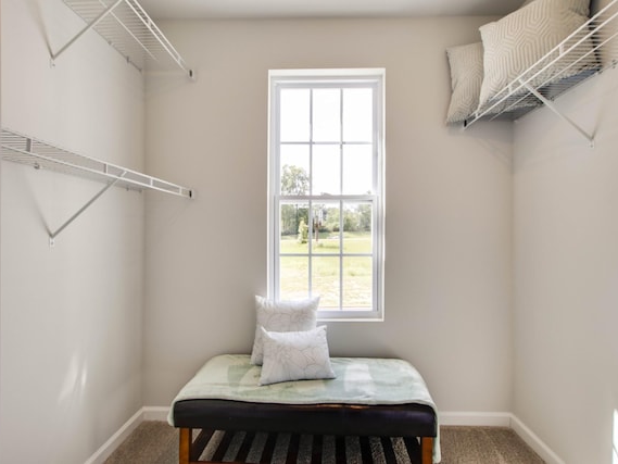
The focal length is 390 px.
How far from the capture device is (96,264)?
6.84ft

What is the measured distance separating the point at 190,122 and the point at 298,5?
1.02 m

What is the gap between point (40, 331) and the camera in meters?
1.68

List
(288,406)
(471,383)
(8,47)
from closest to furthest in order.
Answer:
(8,47), (288,406), (471,383)

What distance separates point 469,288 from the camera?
2.52 meters

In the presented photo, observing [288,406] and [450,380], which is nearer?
[288,406]

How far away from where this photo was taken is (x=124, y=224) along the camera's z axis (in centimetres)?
238

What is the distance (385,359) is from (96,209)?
75.8 inches

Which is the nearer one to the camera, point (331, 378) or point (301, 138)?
point (331, 378)

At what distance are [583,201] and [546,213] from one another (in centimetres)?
31

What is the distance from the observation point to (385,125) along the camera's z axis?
2.56 meters

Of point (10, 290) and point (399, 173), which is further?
point (399, 173)

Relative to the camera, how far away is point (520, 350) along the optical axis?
241 cm

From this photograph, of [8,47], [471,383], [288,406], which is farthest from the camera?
[471,383]

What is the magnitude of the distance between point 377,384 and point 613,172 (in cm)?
150

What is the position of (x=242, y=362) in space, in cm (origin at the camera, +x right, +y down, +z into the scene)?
(-41, 81, 241)

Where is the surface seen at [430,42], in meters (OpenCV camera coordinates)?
(0.80, -1.24, 2.53)

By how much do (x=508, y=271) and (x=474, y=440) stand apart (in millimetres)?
1072

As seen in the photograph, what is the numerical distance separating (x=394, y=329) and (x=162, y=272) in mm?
1603

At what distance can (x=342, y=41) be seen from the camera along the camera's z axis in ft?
8.39

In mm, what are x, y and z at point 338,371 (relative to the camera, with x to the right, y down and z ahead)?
(173, 817, 2265)

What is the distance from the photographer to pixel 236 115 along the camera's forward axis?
8.53ft

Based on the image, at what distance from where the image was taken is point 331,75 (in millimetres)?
2636
